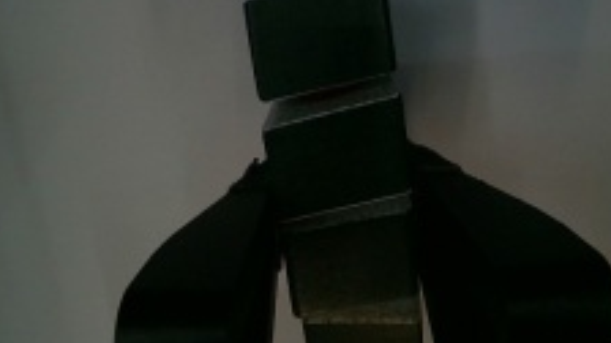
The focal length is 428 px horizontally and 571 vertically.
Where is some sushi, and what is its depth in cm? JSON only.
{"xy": [326, 44], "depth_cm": 10.4}
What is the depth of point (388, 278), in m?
0.104
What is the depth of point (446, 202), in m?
0.098
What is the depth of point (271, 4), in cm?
10.4
